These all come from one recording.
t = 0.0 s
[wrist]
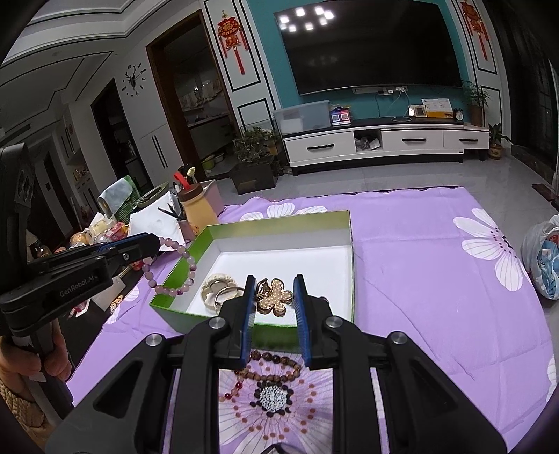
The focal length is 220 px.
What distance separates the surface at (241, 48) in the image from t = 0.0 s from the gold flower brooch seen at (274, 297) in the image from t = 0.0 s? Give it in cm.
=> Approximately 231cm.
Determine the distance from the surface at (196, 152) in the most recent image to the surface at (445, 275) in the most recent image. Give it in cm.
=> It's about 302cm.
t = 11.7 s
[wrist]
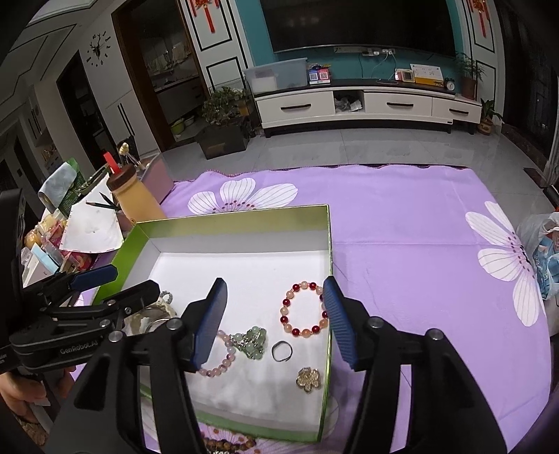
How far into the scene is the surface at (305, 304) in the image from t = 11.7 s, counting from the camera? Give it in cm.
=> The camera is 22cm from the surface at (305, 304) in the image from t = 11.7 s.
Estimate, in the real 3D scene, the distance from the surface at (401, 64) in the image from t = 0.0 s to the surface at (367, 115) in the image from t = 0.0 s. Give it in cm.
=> Roughly 65cm in a straight line.
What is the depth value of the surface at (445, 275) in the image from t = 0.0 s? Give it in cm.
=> About 24cm.
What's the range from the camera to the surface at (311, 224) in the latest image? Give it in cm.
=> That's 23cm.
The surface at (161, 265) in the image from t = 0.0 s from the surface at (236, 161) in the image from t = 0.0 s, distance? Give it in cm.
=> It's about 300cm.
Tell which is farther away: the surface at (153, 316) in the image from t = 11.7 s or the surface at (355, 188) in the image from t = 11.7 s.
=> The surface at (355, 188) in the image from t = 11.7 s, by depth.
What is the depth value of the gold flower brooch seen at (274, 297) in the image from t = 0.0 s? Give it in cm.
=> Roughly 12cm.
